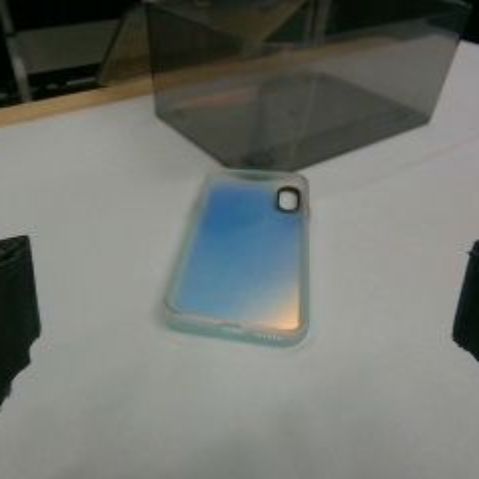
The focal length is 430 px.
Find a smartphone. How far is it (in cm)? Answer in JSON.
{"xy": [236, 298], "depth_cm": 23.1}
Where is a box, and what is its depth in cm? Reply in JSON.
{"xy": [292, 78], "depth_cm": 28.3}
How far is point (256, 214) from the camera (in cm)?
29.0
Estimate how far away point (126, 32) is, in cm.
41.6
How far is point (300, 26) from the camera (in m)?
0.473
